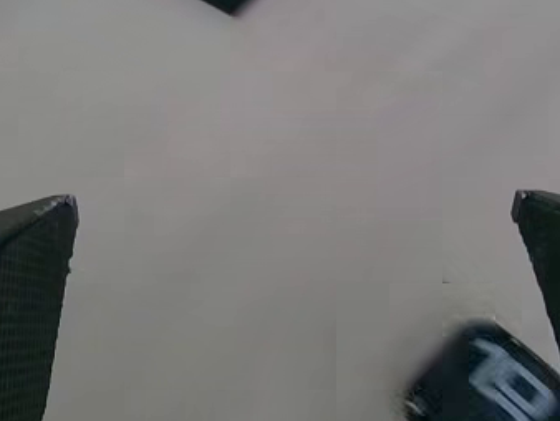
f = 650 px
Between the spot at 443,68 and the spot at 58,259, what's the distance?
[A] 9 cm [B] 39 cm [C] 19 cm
C
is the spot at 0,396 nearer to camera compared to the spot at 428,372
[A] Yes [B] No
A
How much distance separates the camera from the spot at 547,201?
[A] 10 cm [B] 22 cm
A
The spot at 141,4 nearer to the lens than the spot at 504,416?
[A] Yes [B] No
B
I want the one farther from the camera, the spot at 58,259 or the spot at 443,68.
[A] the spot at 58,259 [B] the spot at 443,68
B
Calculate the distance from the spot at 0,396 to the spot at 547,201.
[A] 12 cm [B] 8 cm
B
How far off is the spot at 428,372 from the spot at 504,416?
2 cm.
